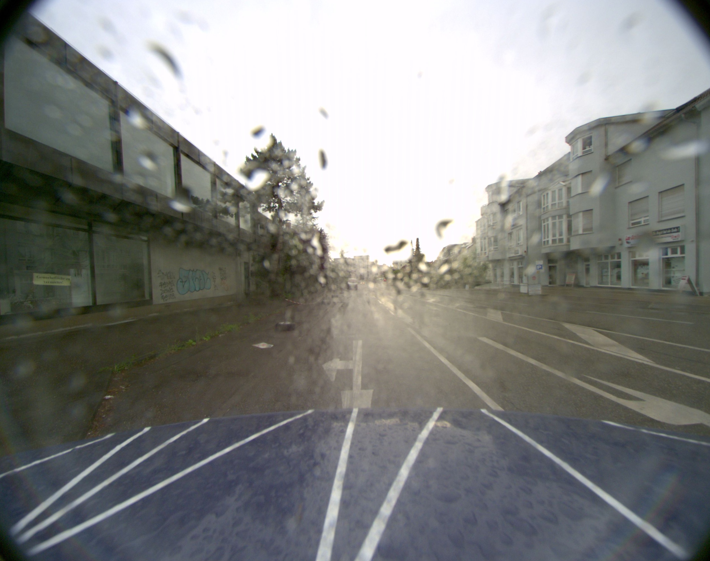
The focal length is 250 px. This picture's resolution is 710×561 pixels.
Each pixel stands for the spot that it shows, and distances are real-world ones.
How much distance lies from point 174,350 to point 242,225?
13684 millimetres

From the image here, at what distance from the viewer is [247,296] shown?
18183mm

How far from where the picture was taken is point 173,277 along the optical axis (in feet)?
36.8

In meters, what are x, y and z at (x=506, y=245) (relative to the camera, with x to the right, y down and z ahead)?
(17.39, -4.42, 28.84)

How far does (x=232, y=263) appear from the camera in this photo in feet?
54.2

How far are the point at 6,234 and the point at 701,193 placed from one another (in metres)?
26.5

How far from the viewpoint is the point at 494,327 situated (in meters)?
8.06

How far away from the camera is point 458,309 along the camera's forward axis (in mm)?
12846

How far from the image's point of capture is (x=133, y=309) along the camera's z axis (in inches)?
360

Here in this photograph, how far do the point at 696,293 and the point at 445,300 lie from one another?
12.0 meters

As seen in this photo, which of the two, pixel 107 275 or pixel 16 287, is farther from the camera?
pixel 107 275

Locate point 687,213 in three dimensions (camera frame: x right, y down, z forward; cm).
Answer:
(1736, -364, 1309)

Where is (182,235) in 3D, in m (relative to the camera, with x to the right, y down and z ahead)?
(-7.35, -1.99, 10.52)

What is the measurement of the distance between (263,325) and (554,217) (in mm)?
24532

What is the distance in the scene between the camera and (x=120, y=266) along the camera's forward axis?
414 inches

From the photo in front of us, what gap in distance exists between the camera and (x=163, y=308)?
34.8ft

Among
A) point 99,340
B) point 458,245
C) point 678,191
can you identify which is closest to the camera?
point 99,340

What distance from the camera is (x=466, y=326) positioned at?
8.33 meters

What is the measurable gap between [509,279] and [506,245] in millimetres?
3899

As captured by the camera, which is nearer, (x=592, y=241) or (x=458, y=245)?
(x=592, y=241)

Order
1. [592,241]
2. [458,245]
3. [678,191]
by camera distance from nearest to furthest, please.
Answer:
[678,191], [592,241], [458,245]

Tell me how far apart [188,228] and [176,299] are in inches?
133

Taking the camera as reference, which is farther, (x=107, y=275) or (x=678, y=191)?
(x=678, y=191)
